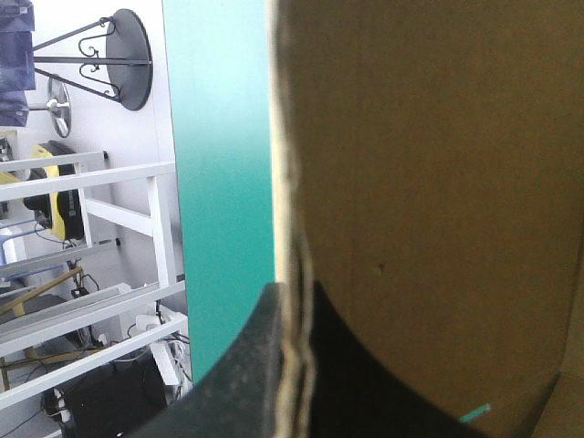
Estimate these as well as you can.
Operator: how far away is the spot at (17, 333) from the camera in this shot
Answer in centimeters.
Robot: 165.8
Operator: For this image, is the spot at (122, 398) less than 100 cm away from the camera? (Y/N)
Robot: N
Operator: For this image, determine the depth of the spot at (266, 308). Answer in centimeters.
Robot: 10.0
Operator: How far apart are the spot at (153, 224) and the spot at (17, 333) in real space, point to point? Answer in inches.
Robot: 24.1
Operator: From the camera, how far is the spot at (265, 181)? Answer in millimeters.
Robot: 418
